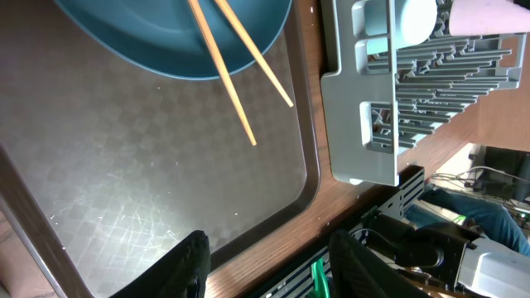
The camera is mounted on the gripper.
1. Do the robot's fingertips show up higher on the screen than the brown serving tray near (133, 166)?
No.
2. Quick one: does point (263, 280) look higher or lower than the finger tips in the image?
Lower.
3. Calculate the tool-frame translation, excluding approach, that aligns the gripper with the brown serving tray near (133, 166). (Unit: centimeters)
Left by 11.9 cm, down by 4.8 cm.
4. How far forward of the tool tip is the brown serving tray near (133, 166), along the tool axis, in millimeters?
Approx. 138 mm.
